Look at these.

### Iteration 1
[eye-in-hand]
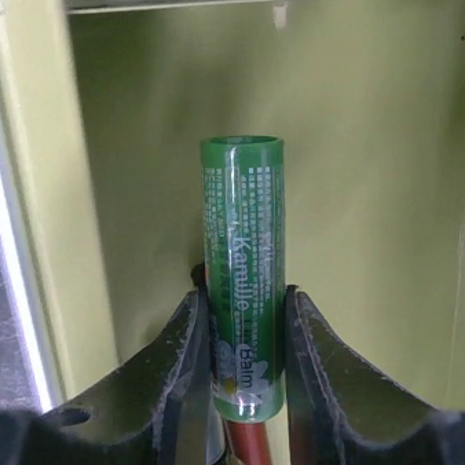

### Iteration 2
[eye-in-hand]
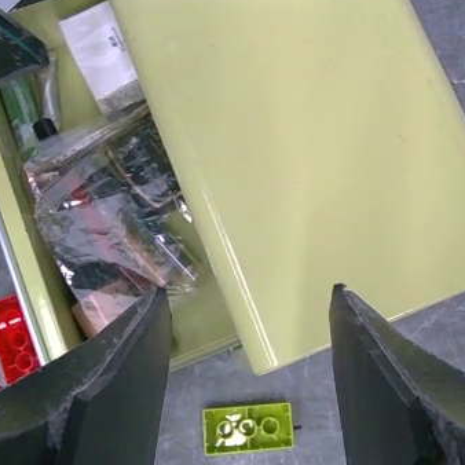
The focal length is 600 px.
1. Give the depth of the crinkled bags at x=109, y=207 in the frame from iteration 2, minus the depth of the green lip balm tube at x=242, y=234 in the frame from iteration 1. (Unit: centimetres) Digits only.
24.1
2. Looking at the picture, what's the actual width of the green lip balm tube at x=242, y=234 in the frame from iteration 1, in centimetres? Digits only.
1.7
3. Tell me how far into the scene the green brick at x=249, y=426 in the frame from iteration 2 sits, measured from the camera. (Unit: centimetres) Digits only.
43.5
